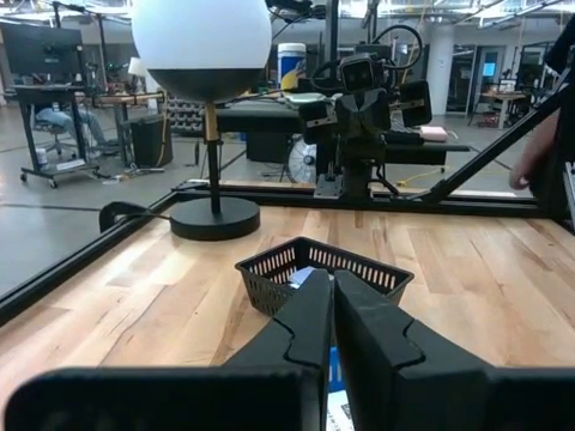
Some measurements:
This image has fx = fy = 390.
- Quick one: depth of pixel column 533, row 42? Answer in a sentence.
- Pixel column 533, row 42 lies at roughly 327.4 cm from the camera.
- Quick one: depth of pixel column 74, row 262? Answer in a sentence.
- Pixel column 74, row 262 lies at roughly 44.1 cm from the camera.
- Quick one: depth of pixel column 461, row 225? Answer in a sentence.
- Pixel column 461, row 225 lies at roughly 55.0 cm from the camera.
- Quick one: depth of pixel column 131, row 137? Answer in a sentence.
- Pixel column 131, row 137 lies at roughly 343.4 cm from the camera.
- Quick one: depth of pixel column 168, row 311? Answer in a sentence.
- Pixel column 168, row 311 lies at roughly 34.9 cm from the camera.
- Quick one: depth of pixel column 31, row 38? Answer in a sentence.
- Pixel column 31, row 38 lies at roughly 311.9 cm from the camera.
